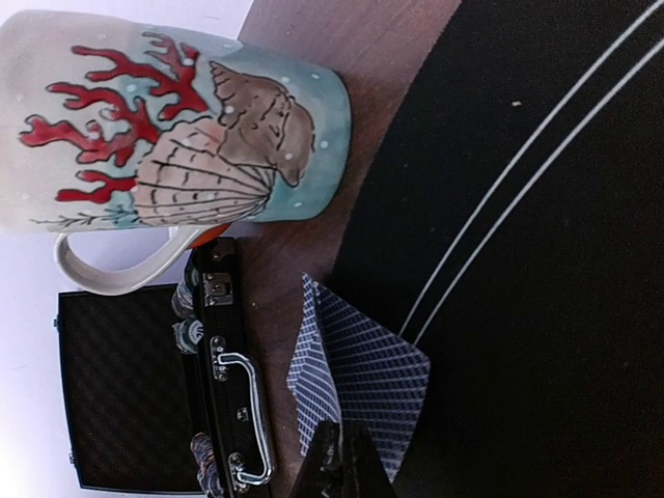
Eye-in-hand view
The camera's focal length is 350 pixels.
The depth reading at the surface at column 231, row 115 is 108 millimeters.
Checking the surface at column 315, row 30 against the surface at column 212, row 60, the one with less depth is the surface at column 212, row 60.
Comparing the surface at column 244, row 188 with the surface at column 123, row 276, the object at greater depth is the surface at column 123, row 276.
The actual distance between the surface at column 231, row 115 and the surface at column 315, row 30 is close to 96 millimeters.
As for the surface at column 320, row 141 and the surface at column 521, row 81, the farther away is the surface at column 320, row 141.
